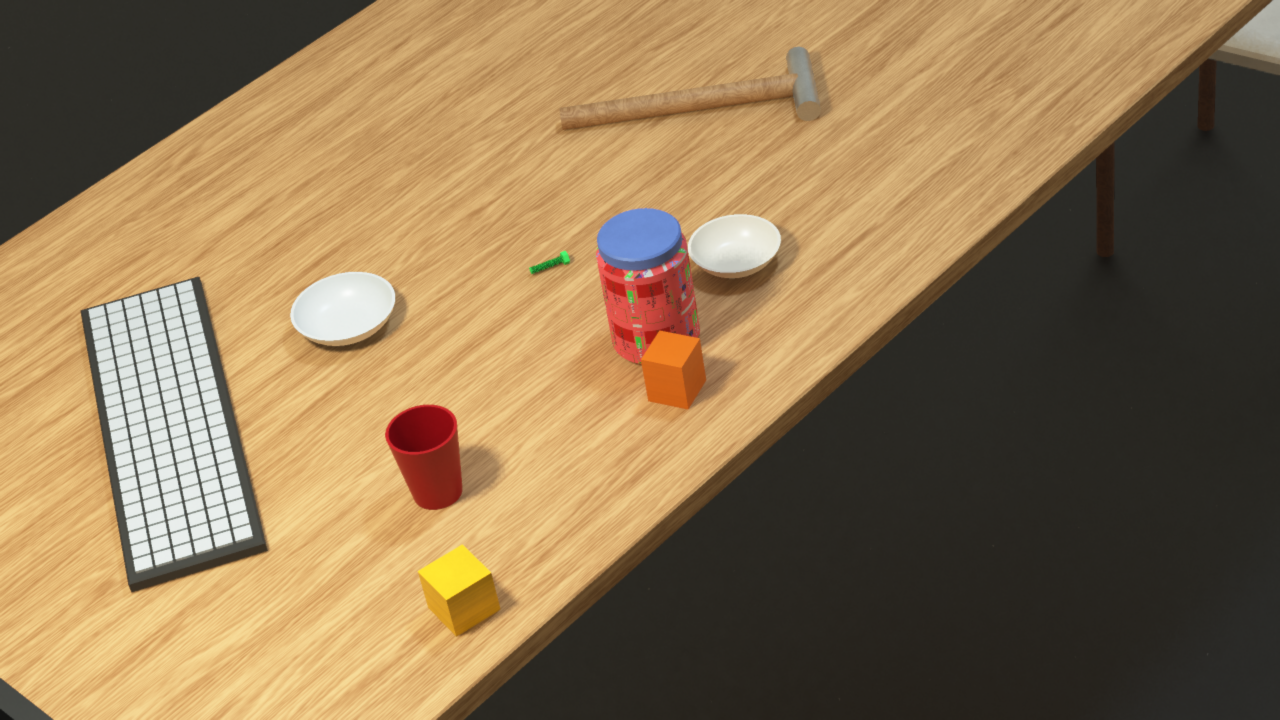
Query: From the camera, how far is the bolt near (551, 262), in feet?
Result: 7.8
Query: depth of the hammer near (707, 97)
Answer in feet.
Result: 8.4
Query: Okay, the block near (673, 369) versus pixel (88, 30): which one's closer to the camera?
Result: block near (673, 369)
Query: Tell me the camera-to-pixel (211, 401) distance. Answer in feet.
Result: 7.5
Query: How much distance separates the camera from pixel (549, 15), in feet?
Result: 9.1
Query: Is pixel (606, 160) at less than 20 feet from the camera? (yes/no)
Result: yes
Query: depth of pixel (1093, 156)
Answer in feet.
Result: 8.1
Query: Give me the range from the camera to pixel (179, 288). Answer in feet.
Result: 8.0
